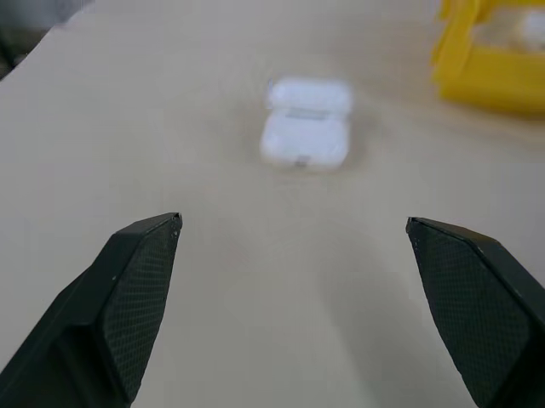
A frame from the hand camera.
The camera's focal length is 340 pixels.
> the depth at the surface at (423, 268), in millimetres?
Roughly 92 millimetres.
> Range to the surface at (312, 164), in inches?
That's 8 inches.
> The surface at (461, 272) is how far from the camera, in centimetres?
The camera is 7 centimetres from the surface at (461, 272).
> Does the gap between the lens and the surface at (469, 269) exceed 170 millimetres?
no
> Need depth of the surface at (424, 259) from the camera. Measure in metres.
The surface at (424, 259) sits about 0.09 metres away.
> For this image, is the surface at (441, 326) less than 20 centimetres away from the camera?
yes
